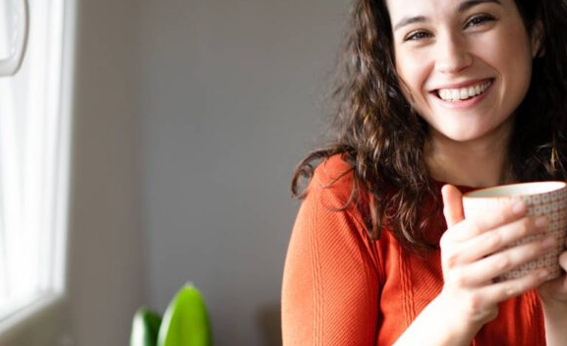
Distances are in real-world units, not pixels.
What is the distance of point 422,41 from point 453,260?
40 cm

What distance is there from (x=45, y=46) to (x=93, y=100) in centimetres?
27

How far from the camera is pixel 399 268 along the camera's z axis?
109 centimetres

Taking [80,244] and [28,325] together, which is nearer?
[28,325]

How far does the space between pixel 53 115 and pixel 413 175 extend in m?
1.11

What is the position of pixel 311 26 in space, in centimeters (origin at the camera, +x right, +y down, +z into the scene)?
(9, -47, 259)

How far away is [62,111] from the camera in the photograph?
6.50 feet

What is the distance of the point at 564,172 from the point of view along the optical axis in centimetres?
118

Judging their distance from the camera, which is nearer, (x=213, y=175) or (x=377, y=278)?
(x=377, y=278)

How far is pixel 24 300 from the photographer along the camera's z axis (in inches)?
73.1

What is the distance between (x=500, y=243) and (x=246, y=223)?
6.21 ft

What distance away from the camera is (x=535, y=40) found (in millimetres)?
1211

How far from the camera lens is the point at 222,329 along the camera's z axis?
2641mm

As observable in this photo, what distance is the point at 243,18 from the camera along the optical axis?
260cm

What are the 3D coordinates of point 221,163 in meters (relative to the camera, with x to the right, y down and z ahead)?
(-0.20, -0.03, 2.62)

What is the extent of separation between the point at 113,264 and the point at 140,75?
636 mm

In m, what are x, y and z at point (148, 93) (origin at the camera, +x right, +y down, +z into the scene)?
(-0.43, -0.25, 2.62)

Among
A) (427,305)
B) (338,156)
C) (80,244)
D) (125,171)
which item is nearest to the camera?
(427,305)

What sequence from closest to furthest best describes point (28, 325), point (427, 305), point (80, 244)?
point (427, 305), point (28, 325), point (80, 244)

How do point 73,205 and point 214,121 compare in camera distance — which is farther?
point 214,121

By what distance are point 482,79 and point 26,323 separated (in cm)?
113

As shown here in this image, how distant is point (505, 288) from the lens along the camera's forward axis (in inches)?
31.2

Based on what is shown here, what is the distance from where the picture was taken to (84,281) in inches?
84.0
